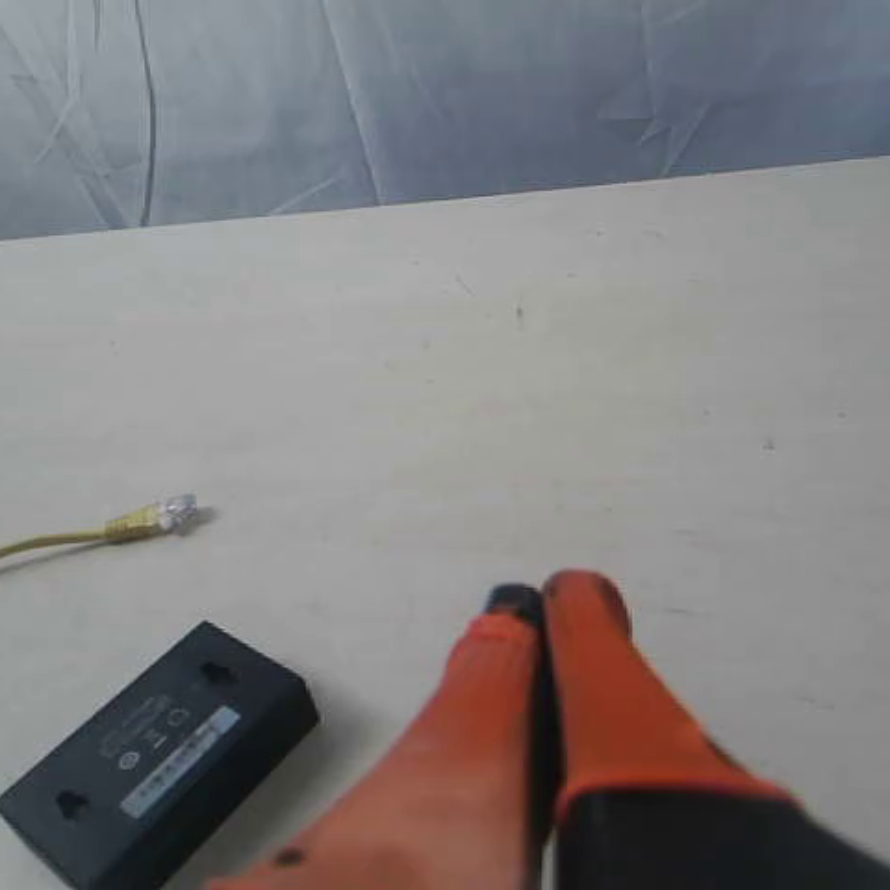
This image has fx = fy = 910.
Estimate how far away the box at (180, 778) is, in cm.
30.3
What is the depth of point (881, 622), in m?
0.331
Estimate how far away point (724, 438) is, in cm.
42.1
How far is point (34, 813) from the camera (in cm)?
27.8
